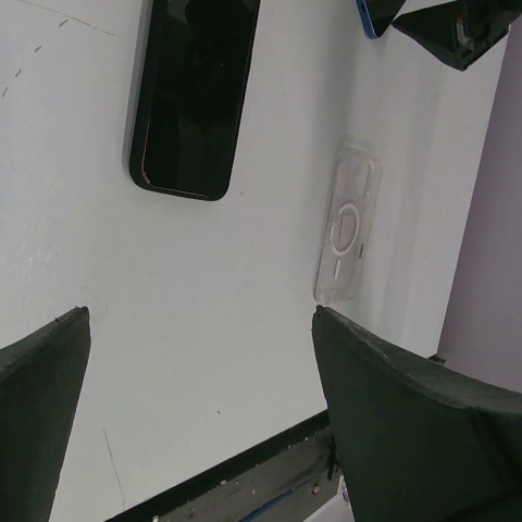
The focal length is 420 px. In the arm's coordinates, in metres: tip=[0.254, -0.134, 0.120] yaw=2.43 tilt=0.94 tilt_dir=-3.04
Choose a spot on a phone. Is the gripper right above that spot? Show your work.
Phone: at (196, 71)
Where the gripper would land: (62, 258)
Gap right in the picture ≈ 0.089 m
Gap up in the picture ≈ 0.103 m
Picture right, in the arm's axes = (cos(yaw), sin(yaw)) = (cos(2.43), sin(2.43)) = (-0.757, 0.653)
Picture up, in the arm's axes = (-sin(yaw), cos(yaw)) = (-0.653, -0.757)
Move = gap right · picture right + gap up · picture up = 0.089 · (-0.757, 0.653) + 0.103 · (-0.653, -0.757) = (-0.135, -0.020) m
Target = tip + move = (0.254, -0.134) + (-0.135, -0.020) = (0.119, -0.154) m
Distance to move = √((-0.135)² + (-0.020)²) = 0.136 m
Lined up (within 0.02 m)? 0.136 ≥ 0.02, so no
